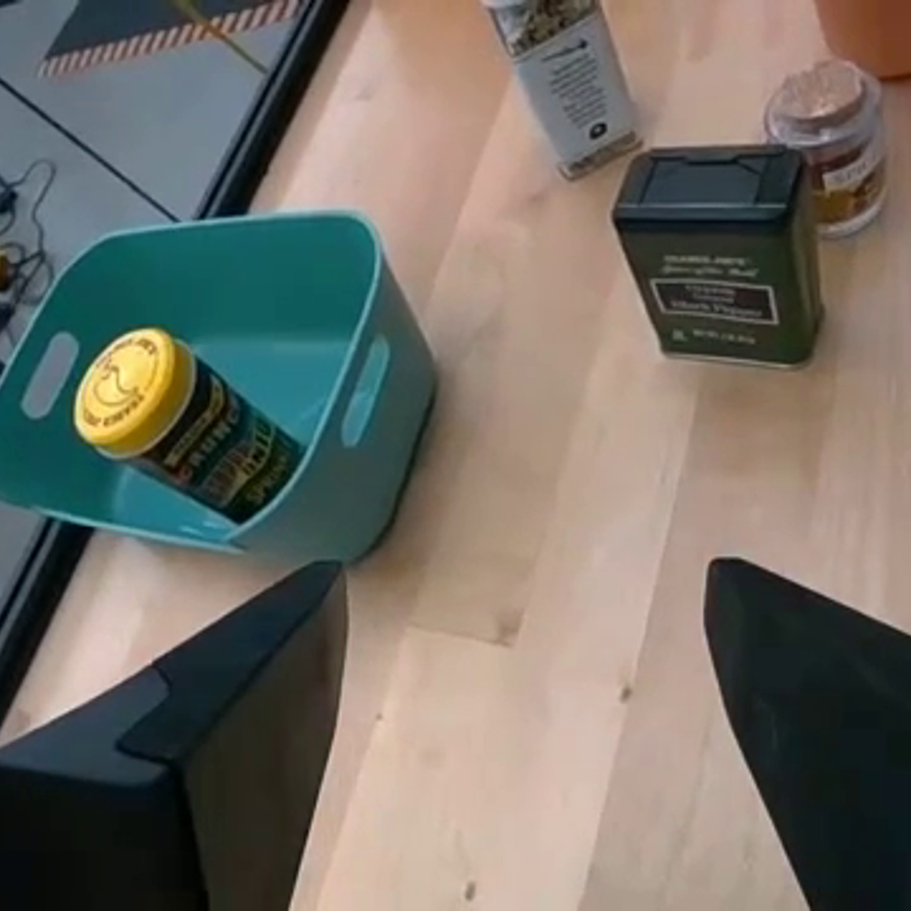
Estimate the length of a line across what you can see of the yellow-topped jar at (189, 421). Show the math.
Physical size ≈ 4.3 cm
Edges: (150, 472), (222, 381)
Apparent size = √((222 - 150)² + (472 - 381)²) = 116 px
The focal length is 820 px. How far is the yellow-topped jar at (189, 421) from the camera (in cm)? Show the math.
Depth = focal length · physical size / apparent size = 820 · 4.3 / 116 = 30.4 cm
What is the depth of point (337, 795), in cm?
31.0
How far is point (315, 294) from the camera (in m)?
0.39
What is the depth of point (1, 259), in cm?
239.3
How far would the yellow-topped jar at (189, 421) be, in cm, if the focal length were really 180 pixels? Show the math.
Depth = focal length · physical size / apparent size = 180 · 4.3 / 116 = 6.7 cm
